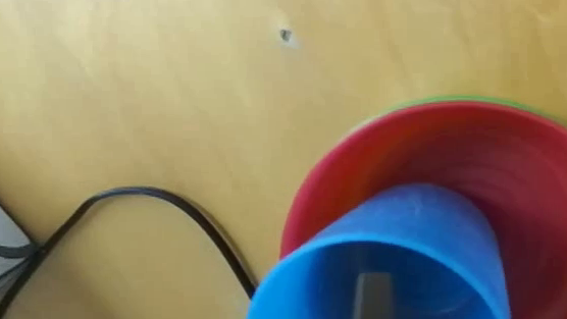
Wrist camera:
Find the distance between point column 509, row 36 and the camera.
262 mm
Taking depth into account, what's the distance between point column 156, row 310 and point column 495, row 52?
181 mm
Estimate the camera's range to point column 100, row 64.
313 mm
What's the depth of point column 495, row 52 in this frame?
264 mm
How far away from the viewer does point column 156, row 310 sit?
334 mm
